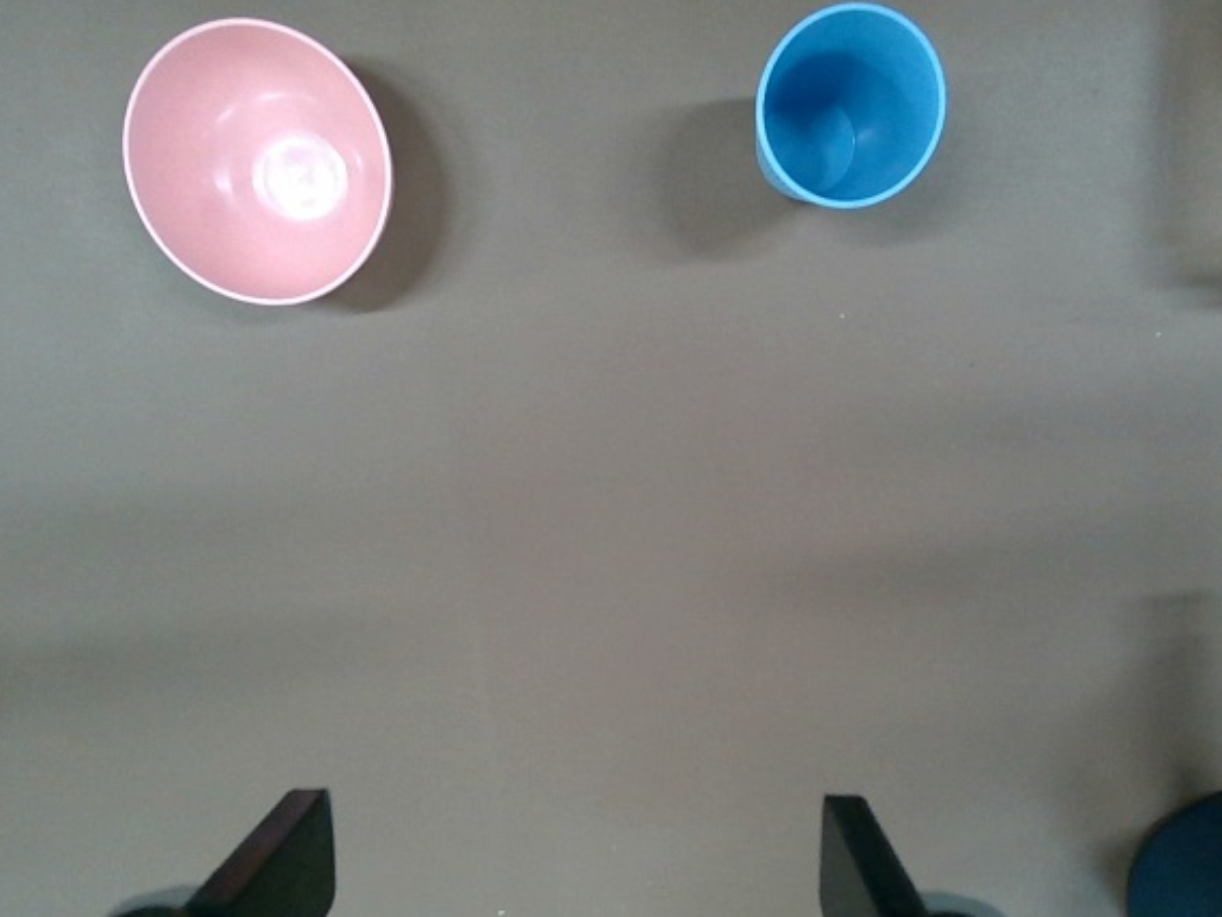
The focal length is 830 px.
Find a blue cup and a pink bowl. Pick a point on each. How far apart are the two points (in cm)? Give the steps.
Blue cup: pixel (853, 82), depth ≈ 42.8 cm
Pink bowl: pixel (256, 140), depth ≈ 45.0 cm
Gap across the image ≈ 32.1 cm
Depth gap = 45.0 - 42.8 = 2.2 cm
Total distance = √(gap across the image² + depth gap²) = √(32.1² + 2.2²) = 32.2 cm
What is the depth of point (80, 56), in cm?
45.4
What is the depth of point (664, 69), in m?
0.46
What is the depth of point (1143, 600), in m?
0.54
